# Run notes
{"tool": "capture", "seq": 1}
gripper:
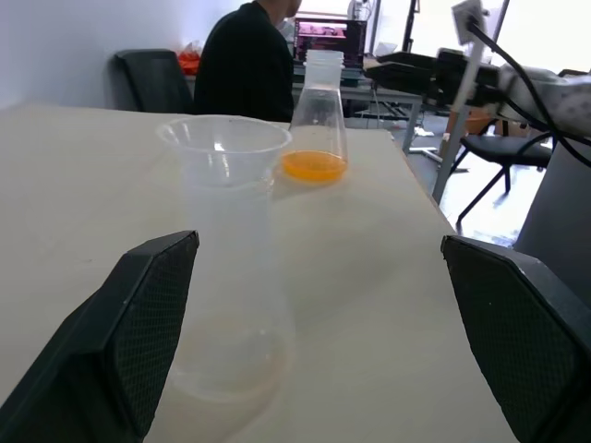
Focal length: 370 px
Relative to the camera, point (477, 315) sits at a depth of 82 millimeters.
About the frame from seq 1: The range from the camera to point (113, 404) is 61 millimeters.
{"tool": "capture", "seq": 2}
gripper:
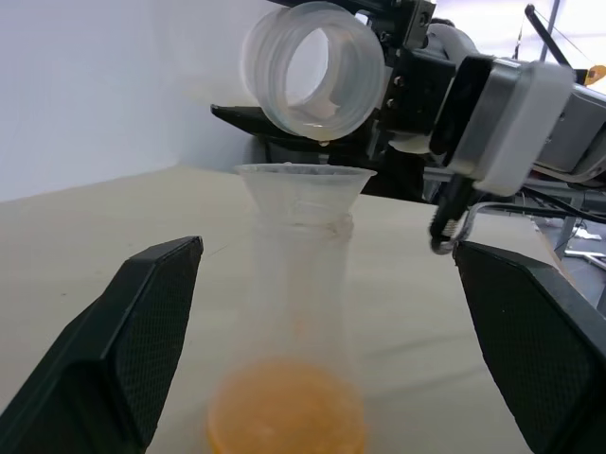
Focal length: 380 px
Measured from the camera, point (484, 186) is 142 millimeters away.
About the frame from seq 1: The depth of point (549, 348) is 61 millimeters.
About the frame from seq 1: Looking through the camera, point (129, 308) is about 62 millimeters away.
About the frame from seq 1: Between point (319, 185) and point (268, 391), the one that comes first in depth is point (268, 391).
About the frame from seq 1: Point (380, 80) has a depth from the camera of 415 millimeters.
